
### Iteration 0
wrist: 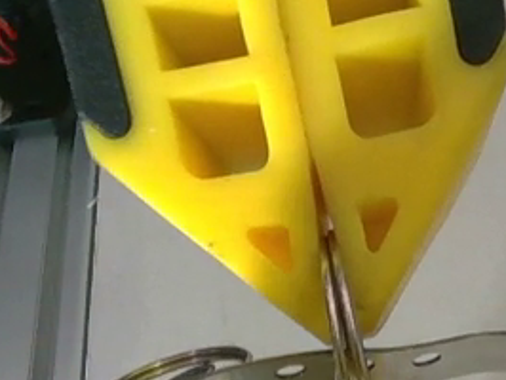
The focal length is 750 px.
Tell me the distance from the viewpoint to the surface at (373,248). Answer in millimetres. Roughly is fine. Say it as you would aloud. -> Ninety millimetres
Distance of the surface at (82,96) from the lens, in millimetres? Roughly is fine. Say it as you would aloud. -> Ninety millimetres
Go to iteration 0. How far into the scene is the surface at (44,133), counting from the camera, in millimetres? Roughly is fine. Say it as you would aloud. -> Three hundred sixty-five millimetres

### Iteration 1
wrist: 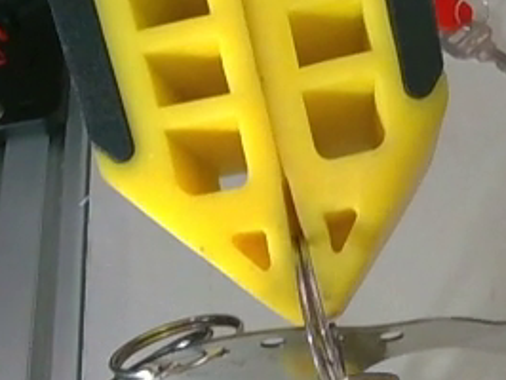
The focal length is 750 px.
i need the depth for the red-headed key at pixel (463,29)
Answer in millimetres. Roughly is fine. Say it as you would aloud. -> Three hundred sixty-eight millimetres

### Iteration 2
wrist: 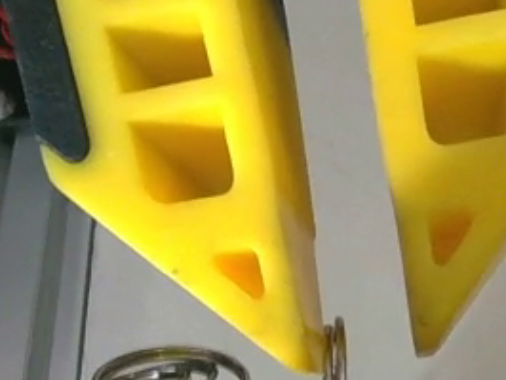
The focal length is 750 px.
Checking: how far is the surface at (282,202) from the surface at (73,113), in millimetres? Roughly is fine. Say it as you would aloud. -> Twenty-six millimetres
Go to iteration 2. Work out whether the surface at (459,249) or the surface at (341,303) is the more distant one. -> The surface at (341,303)
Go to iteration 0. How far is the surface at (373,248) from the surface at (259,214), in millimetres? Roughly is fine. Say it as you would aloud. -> Fourteen millimetres
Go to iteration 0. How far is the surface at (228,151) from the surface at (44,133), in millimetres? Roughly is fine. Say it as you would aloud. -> Two hundred eighty-four millimetres
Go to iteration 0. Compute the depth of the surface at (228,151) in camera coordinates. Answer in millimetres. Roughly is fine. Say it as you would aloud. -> Ninety-nine millimetres
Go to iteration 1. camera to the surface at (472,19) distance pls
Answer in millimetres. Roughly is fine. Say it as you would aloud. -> Three hundred seventy-one millimetres
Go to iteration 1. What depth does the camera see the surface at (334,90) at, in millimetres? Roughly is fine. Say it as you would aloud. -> One hundred three millimetres
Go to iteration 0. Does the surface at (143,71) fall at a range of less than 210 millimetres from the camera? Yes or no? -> Yes
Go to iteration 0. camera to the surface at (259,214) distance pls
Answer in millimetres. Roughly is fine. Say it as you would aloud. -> Eighty-nine millimetres
